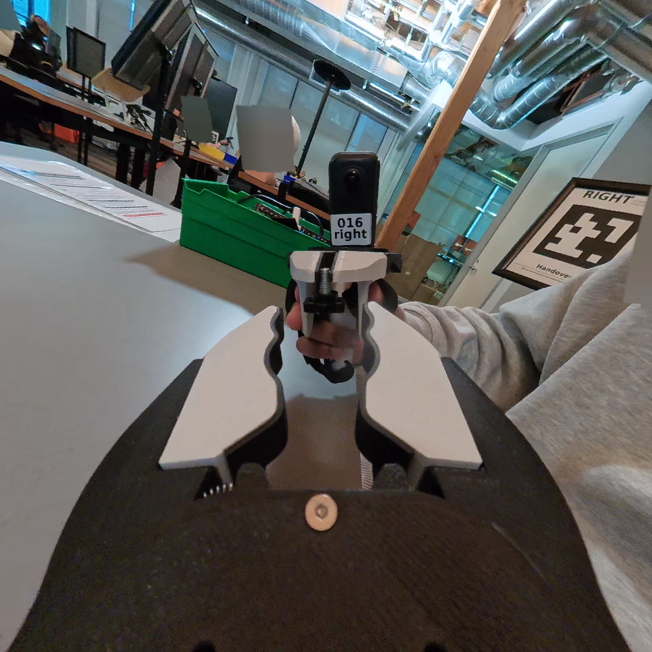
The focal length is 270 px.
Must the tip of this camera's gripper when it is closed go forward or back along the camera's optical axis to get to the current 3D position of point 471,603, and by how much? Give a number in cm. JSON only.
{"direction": "back", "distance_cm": 10.4}

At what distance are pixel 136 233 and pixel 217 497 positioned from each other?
0.495 meters

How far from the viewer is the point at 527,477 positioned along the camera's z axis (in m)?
0.059

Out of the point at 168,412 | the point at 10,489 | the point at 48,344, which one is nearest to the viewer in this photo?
the point at 168,412

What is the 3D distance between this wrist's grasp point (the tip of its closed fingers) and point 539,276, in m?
0.790

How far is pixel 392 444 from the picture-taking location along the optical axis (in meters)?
0.066

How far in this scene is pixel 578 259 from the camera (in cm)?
66.1

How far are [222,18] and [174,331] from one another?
24.467 feet

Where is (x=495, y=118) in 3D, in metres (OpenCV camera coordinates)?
(2.024, -2.478, 3.270)

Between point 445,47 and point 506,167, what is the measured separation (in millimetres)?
2095

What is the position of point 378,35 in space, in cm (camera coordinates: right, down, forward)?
(65.6, -366.0, 344.2)

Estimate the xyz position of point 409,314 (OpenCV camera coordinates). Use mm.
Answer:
(101, -14, 331)

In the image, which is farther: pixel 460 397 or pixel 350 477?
pixel 350 477

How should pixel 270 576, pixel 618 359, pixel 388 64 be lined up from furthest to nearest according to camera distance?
pixel 388 64, pixel 618 359, pixel 270 576

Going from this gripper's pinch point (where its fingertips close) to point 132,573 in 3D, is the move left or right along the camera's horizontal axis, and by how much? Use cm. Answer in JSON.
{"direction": "left", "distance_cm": 2.9}

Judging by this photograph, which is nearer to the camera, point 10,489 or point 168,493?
point 168,493

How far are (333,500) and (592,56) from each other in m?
3.712

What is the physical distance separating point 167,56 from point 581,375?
4.299 ft

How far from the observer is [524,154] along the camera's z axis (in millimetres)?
3540

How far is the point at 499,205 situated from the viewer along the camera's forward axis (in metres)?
4.861

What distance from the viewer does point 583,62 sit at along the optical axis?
225.6 centimetres

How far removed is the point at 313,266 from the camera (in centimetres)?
14.0

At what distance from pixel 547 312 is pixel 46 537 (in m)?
0.429

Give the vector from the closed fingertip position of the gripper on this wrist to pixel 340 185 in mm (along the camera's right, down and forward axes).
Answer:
(14, -117, 102)

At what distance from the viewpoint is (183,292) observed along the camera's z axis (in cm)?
33.5

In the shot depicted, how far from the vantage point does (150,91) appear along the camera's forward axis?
126.50 inches

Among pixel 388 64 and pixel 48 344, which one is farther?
pixel 388 64
